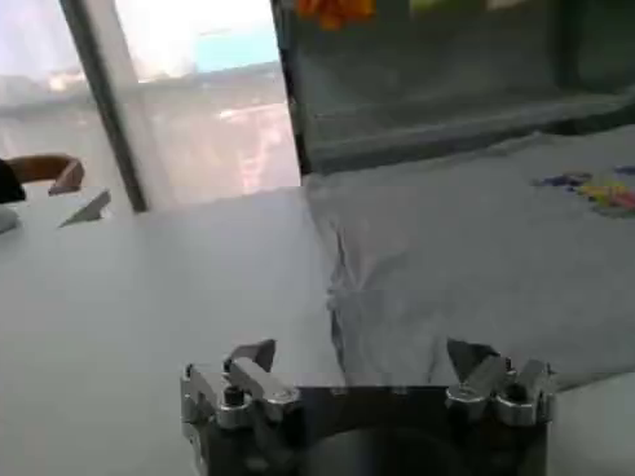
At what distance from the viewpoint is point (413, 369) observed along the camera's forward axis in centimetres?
24.4

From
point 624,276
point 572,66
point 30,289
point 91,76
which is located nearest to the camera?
point 624,276

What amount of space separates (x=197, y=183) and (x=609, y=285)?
1662 mm

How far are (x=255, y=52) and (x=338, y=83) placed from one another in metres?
0.365

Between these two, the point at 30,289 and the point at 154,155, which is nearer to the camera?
the point at 30,289

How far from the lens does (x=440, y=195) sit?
488 mm

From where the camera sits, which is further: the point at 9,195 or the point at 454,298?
the point at 9,195

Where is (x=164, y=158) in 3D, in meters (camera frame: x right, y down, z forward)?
(-0.608, -0.317, 1.734)

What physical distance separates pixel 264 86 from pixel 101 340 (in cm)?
144.6

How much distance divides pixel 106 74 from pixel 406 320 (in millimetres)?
1708

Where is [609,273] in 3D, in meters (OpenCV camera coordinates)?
(0.210, 0.026, 0.295)

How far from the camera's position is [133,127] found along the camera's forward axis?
1.687m

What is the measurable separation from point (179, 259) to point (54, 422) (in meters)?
0.208

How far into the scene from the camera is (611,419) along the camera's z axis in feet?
0.633

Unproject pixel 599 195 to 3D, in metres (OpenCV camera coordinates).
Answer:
(0.288, -0.043, 0.421)

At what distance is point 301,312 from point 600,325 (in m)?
0.195

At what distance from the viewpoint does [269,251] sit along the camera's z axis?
424mm

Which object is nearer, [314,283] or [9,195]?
[314,283]

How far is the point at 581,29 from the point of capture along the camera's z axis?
1299 millimetres

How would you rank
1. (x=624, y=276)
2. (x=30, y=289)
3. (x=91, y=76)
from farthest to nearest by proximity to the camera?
(x=91, y=76), (x=30, y=289), (x=624, y=276)

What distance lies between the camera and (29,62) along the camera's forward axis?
63.37 inches

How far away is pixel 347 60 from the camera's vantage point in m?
1.408

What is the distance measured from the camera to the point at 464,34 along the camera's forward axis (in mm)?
1396
